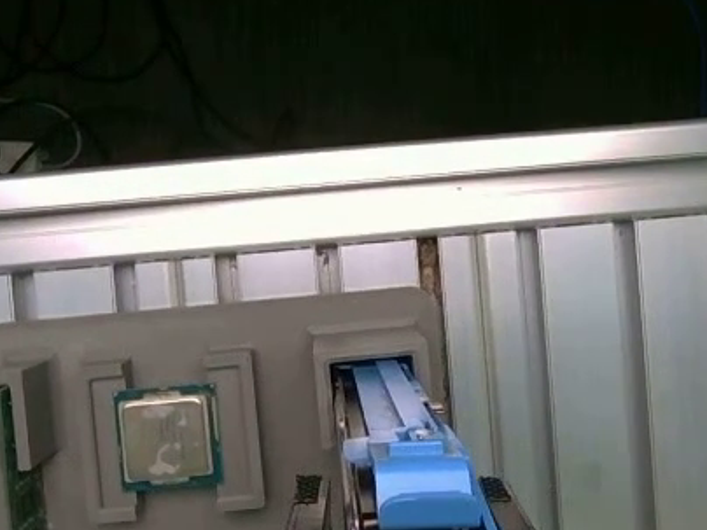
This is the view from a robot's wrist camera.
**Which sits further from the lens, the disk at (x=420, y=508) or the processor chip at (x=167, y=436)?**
The processor chip.

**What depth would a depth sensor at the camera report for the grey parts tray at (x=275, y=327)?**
The grey parts tray at (x=275, y=327) sits about 26.5 centimeters away.

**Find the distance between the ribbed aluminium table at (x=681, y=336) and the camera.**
It's roughly 27.8 centimeters from the lens.

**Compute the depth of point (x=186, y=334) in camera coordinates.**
The camera is 26.4 centimeters from point (x=186, y=334).

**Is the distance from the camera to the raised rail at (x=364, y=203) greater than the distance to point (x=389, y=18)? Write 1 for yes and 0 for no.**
0

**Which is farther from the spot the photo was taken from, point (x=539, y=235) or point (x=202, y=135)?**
Point (x=202, y=135), I'd say.

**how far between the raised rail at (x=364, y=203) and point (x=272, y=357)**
7.0 centimeters or so.

